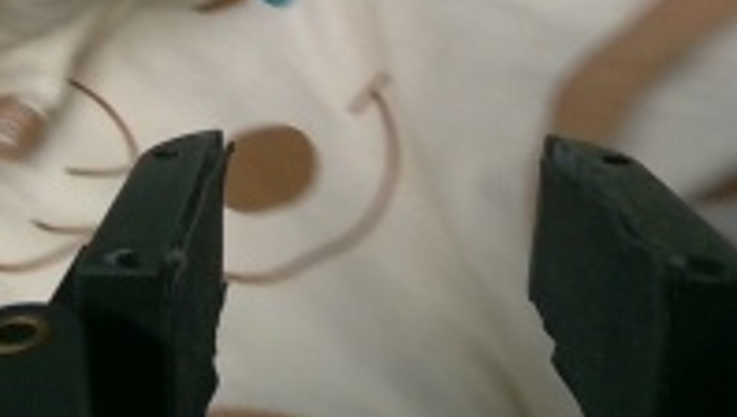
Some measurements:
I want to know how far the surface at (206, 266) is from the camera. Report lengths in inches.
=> 3.3 inches or so.
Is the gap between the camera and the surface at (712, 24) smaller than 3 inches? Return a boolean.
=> False
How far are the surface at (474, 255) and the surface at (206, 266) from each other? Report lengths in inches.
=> approx 3.1 inches
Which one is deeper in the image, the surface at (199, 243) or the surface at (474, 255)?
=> The surface at (474, 255) is deeper.
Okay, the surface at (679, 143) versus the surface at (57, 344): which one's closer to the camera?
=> Looks like the surface at (57, 344).
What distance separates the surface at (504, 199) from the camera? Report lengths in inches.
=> Close to 5.9 inches.
